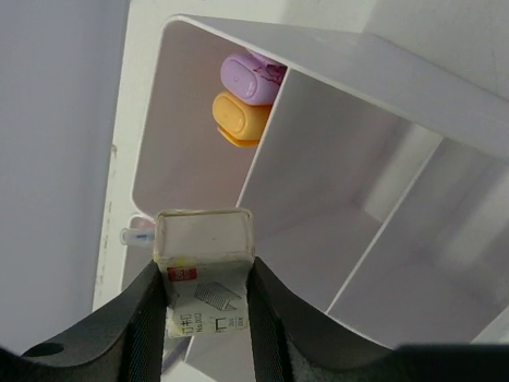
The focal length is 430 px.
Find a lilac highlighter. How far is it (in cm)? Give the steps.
Pixel: (253, 79)
Edges: (221, 68), (278, 89)
Span in pixels = √((278 - 221)² + (89 - 68)²) = 61 px
True span ≈ 2.3 cm
Depth = focal length · true span / span in pixels = 430 · 2.3 / 61 = 16.2 cm
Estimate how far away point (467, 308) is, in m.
0.219
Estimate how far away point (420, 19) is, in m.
0.216
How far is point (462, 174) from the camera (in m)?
0.182
